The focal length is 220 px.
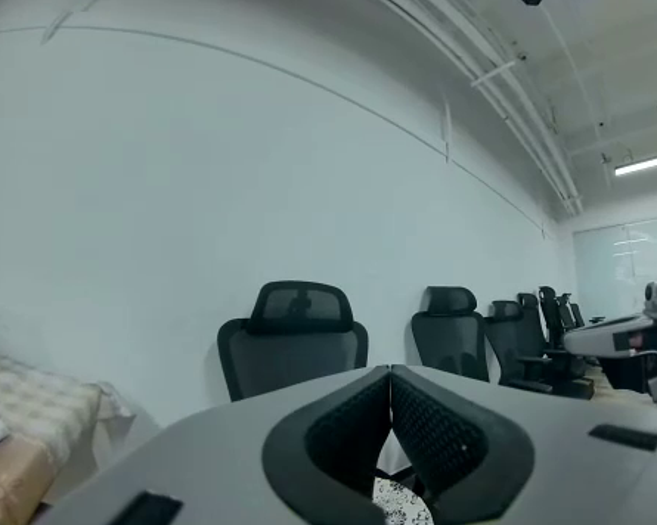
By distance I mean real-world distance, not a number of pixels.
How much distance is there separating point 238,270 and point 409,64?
6.511 ft

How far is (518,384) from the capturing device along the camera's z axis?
804 mm

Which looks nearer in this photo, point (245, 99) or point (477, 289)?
point (245, 99)

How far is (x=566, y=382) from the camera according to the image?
102.1 cm

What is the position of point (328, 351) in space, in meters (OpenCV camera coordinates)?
(-0.008, 0.320, 0.783)

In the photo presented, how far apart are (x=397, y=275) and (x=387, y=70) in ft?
4.785

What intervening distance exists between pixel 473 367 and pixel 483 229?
1109 mm

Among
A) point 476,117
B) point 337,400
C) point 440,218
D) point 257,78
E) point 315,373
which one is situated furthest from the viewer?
point 476,117

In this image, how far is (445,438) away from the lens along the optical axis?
6.1 centimetres

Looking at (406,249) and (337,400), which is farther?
(406,249)

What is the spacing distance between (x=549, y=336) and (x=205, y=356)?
2.972 meters

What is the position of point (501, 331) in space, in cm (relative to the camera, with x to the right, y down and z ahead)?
(124.0, 52.9, 128.8)

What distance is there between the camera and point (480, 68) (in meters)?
1.059

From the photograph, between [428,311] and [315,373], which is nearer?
[315,373]

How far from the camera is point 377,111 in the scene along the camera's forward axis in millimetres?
1162

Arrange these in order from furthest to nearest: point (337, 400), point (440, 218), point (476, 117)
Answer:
point (476, 117) → point (440, 218) → point (337, 400)

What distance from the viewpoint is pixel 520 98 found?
3.719 ft

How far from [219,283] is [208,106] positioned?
71.3 cm

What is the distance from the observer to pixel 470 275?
4.416ft

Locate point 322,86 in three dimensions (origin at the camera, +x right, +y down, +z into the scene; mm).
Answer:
(-77, -936, 1027)

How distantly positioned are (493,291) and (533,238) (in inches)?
57.42

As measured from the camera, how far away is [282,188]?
901 millimetres

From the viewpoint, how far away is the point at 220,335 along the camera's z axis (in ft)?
2.242
